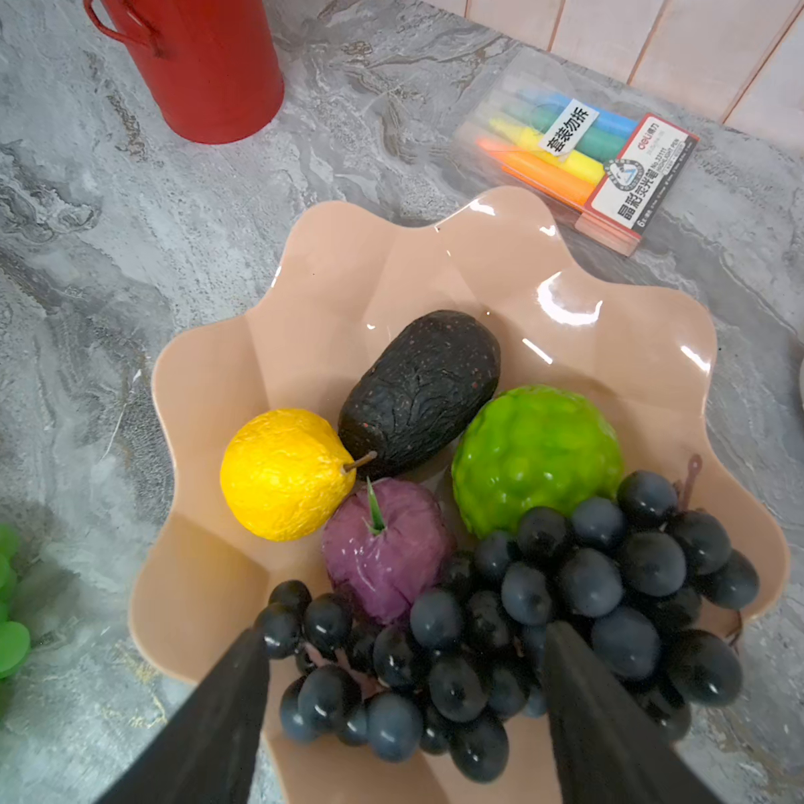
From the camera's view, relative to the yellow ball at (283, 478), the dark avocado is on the right.
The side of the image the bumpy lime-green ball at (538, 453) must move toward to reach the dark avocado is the left.
